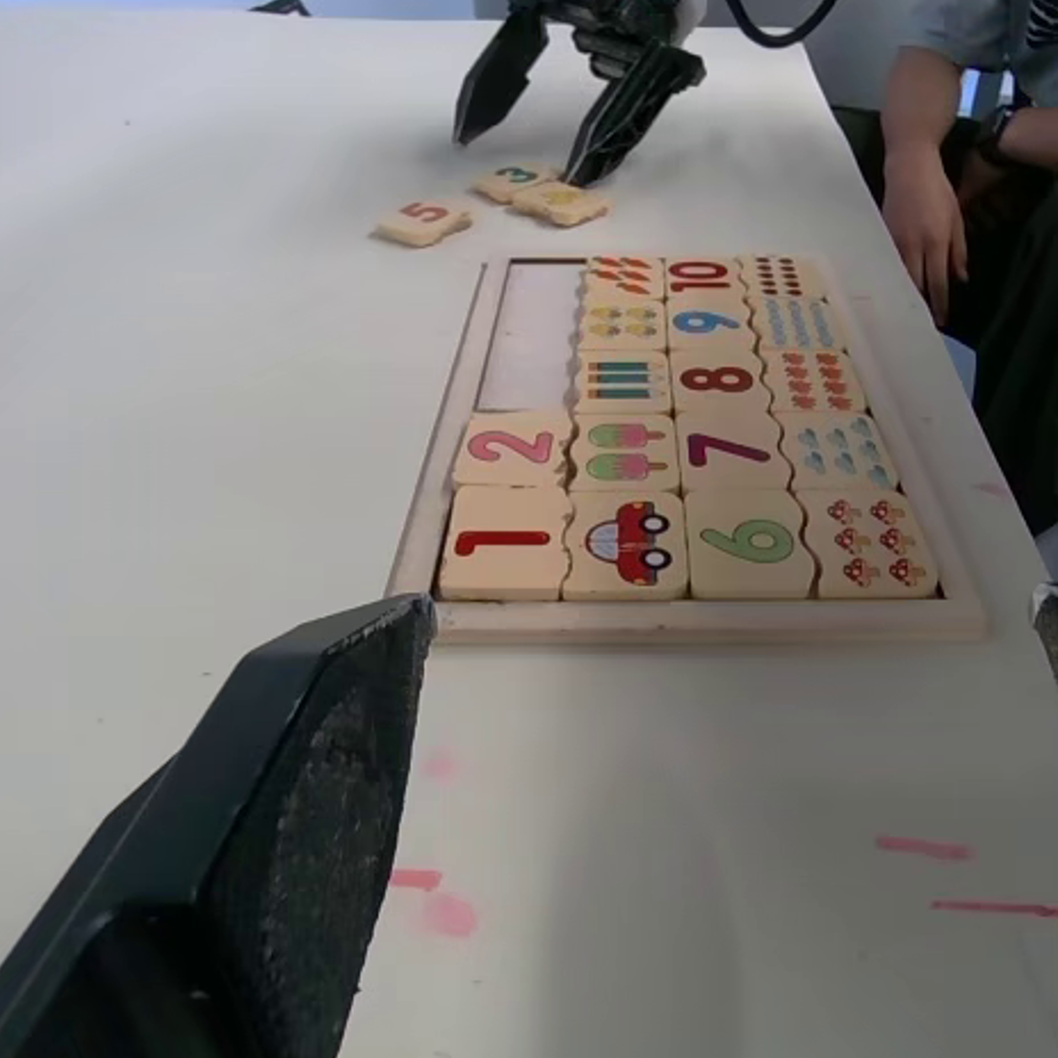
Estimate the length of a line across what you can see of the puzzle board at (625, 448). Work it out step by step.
Actual span ≈ 13.5 cm
Edge pixels: (429, 448), (915, 448)
Apparent span = 915 - 429 = 486 px
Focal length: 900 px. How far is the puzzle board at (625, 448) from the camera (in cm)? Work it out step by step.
Distance from the camera = focal length × actual span / apparent span = 900 × 13.5 / 486 = 25.0 cm
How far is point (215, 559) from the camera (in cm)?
21.2
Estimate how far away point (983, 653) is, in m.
0.20
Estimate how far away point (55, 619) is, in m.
0.20
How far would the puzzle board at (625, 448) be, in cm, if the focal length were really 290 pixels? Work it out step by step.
Distance from the camera = focal length × actual span / apparent span = 290 × 13.5 / 486 = 8.1 cm
